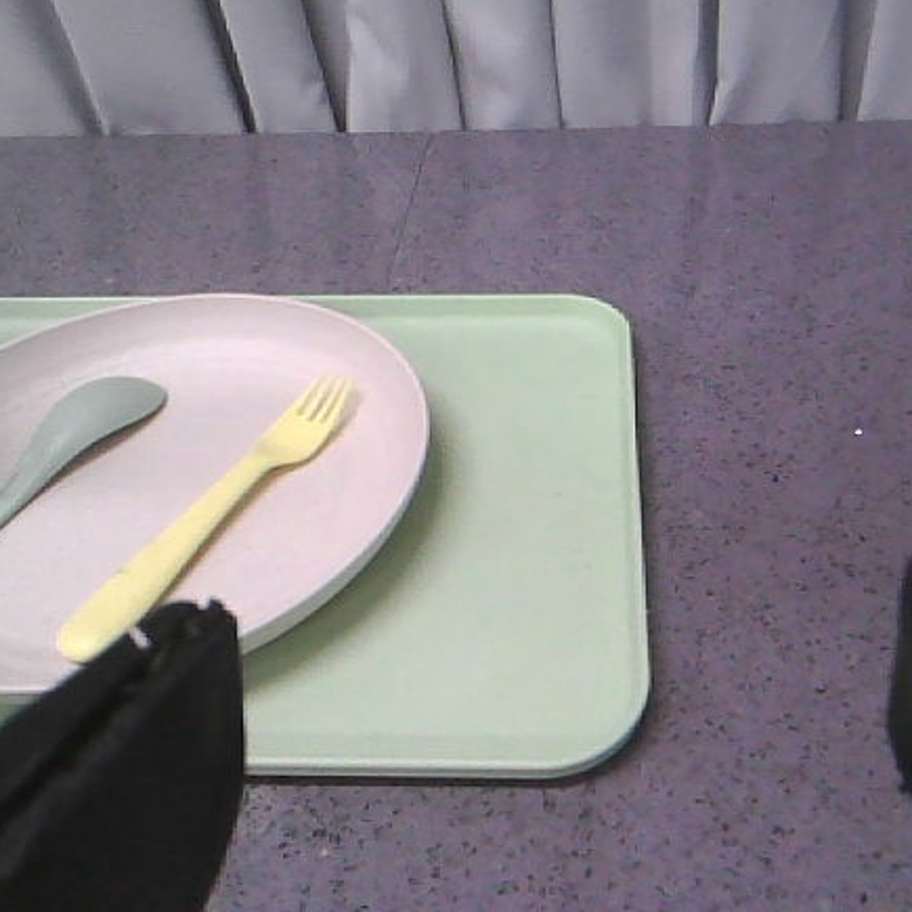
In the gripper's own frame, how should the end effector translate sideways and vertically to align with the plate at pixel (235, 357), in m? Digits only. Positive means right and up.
-0.147, -0.087
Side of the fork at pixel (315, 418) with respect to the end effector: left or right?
left
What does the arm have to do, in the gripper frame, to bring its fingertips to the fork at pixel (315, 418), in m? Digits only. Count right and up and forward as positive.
-0.103, -0.101, 0.318
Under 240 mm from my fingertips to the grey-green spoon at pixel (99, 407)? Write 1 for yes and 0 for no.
0
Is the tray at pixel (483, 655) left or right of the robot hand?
left
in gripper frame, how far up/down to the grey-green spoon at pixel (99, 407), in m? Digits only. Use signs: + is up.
-0.095
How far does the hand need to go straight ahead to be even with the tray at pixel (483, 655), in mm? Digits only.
203
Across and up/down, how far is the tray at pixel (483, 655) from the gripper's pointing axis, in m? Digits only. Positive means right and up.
-0.023, -0.141
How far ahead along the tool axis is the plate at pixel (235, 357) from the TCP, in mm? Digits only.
358
